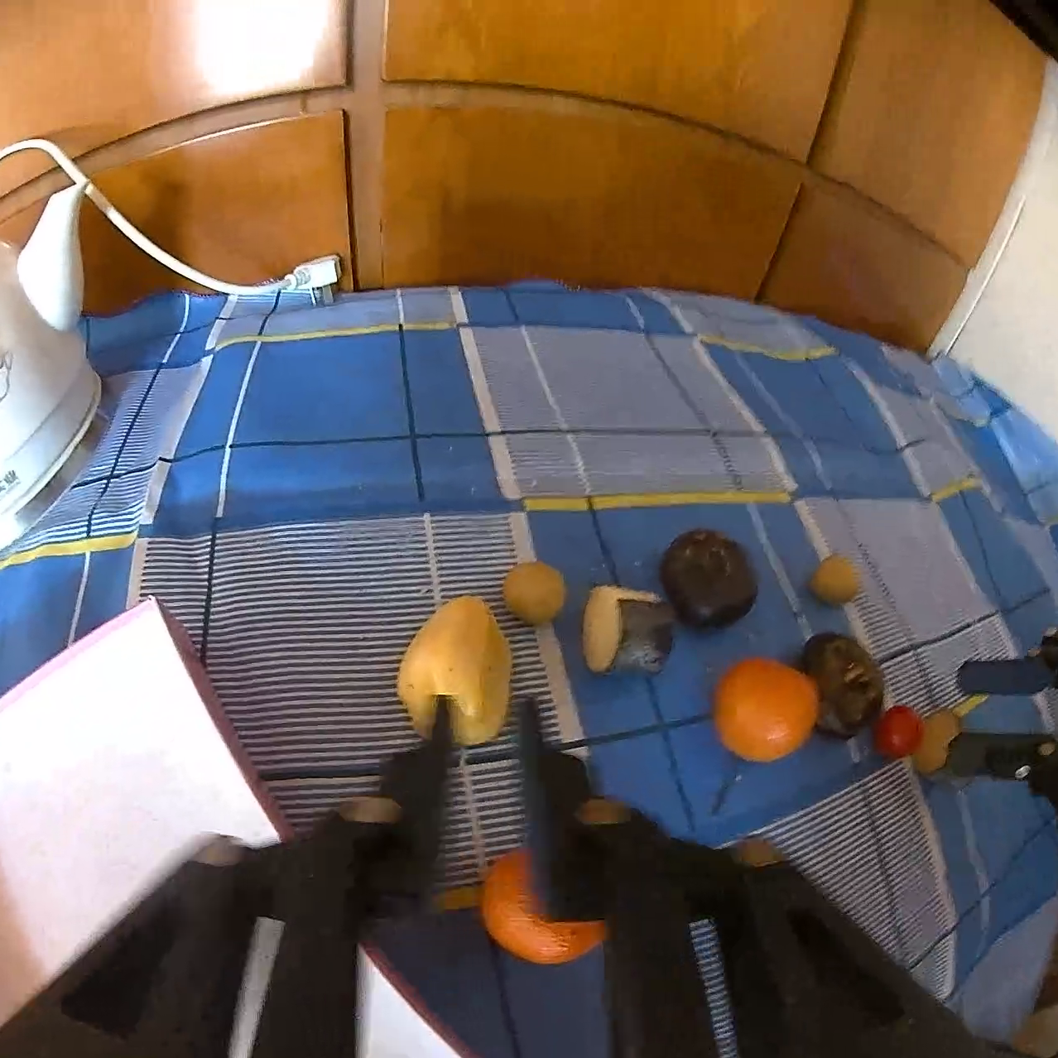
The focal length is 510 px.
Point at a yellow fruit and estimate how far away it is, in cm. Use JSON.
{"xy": [459, 656], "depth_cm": 15.8}
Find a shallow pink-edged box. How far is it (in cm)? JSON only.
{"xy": [87, 782], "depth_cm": 13.7}
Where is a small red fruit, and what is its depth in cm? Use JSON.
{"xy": [896, 738], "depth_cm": 16.4}
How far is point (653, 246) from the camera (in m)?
0.349
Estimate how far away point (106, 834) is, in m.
0.129
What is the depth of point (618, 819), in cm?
7.5
